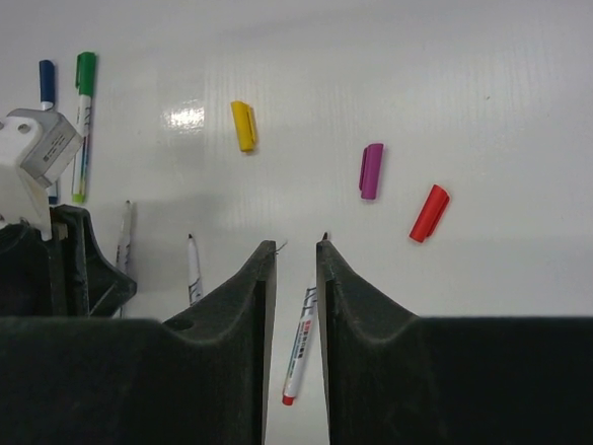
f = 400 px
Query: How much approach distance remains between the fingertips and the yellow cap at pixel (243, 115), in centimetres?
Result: Roughly 18.0 cm ahead of the tips.
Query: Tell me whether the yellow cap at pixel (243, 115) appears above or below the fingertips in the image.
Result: The yellow cap at pixel (243, 115) appears above the fingertips in the image.
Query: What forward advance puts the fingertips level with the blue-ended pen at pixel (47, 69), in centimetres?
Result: About 26.4 cm, forward only.
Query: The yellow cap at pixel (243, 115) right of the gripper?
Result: no
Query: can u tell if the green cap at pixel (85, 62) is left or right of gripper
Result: Left, as far as I can tell.
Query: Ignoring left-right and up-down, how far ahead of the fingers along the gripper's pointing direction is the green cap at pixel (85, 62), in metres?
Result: Roughly 0.255 m.
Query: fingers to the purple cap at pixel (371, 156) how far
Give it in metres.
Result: About 0.163 m straight-line.
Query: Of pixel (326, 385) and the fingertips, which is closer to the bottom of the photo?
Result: Pixel (326, 385) is closer to the bottom edge than the fingertips.
